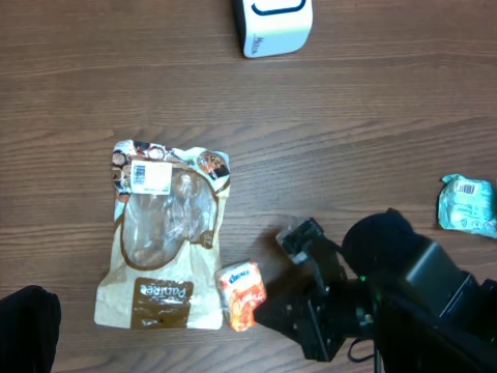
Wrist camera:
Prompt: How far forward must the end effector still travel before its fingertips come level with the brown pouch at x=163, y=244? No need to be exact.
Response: 27 centimetres or so.

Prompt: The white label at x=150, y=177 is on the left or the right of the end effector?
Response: My answer: left.

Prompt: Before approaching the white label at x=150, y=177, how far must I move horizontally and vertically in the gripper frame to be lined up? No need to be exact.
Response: Move 8 centimetres to the left and 10 centimetres down.

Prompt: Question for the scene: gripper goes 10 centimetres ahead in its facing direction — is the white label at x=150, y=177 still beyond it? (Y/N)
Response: Y

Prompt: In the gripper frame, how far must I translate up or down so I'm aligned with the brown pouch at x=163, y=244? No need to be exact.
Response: Move the gripper 18 centimetres down.

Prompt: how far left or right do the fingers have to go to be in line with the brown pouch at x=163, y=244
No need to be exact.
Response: Something like 7 centimetres to the left.

